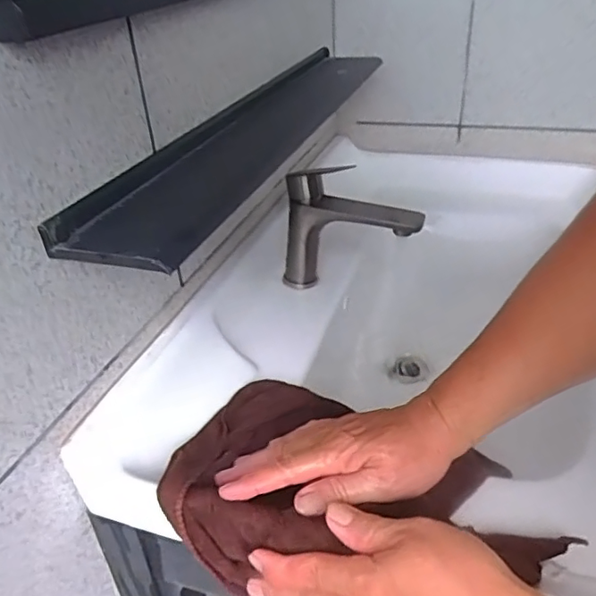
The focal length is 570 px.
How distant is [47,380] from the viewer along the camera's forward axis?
0.420m

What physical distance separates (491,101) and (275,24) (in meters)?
0.421

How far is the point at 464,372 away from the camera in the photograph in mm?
425

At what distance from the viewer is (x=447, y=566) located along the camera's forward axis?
32.0cm

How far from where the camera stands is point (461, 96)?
3.159ft

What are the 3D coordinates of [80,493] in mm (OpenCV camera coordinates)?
(-180, 162, 464)

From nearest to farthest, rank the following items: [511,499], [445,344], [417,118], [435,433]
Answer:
[435,433] → [511,499] → [445,344] → [417,118]

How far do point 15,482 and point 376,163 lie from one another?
815 millimetres

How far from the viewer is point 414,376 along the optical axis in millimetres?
782

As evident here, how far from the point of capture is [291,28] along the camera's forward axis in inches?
30.66

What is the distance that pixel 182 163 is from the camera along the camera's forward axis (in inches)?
21.10

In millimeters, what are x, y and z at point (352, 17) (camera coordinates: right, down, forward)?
(88, -451, 914)

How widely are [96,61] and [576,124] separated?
31.14 inches

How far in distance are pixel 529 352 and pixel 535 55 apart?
0.684 metres

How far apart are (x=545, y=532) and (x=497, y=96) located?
739mm

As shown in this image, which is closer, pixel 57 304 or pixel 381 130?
pixel 57 304

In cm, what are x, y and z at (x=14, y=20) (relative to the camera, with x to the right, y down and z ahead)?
(-17.0, -16.6, 33.9)

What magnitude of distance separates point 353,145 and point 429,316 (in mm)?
365

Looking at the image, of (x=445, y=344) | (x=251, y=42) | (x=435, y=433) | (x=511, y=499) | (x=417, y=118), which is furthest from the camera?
(x=417, y=118)

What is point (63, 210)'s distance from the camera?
0.408 metres

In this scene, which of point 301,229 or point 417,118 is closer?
point 301,229

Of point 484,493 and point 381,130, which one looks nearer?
point 484,493

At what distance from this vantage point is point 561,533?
16.89 inches
